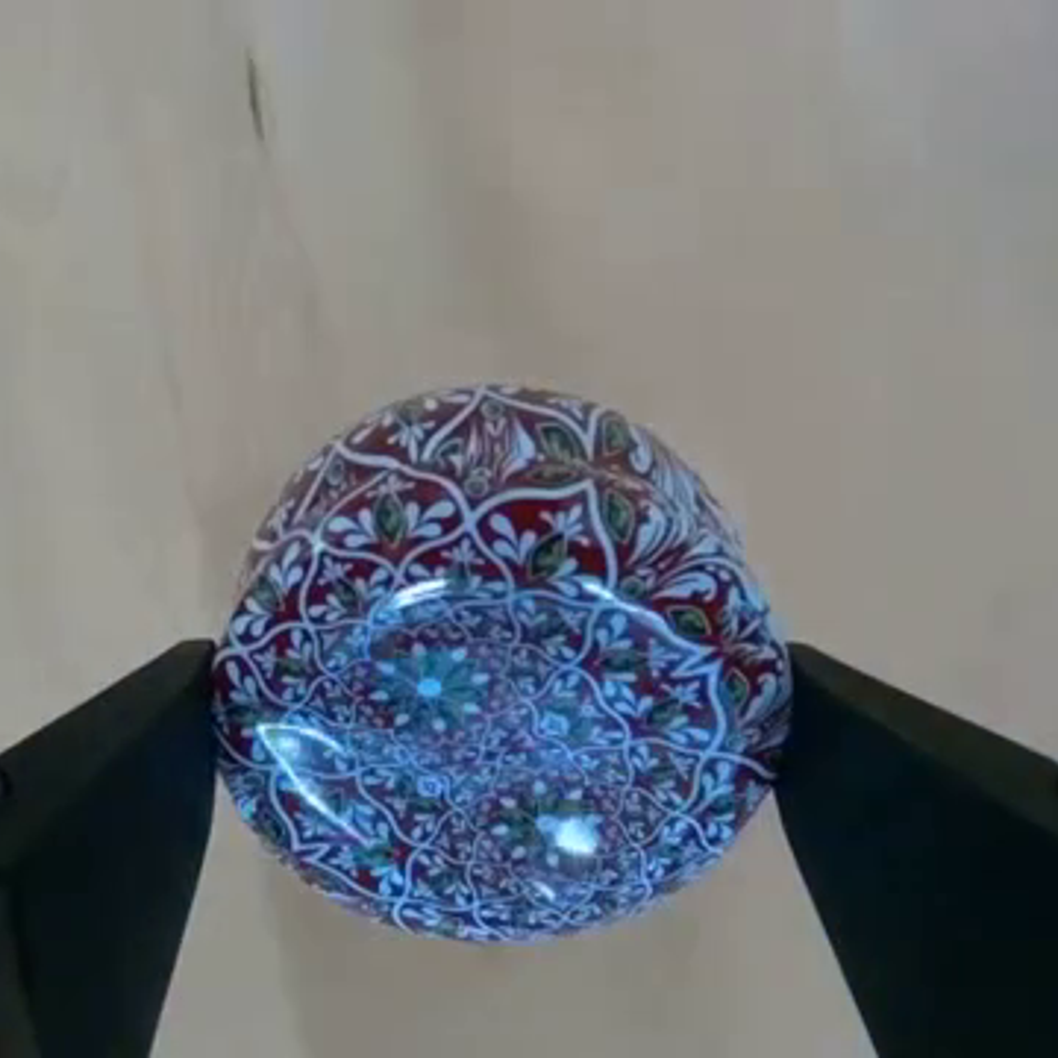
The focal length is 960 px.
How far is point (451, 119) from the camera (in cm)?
28.6
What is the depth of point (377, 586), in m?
0.094
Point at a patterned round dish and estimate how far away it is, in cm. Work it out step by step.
Pixel: (506, 665)
Endpoints: (241, 585), (776, 753)
Size in the image = √((776 − 241)² + (753 − 585)²) = 561 px
Physical size ≈ 5.9 cm
Depth = focal length × physical size / size in the image = 960 × 5.9 / 561 = 10.1 cm
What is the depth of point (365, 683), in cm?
9.5
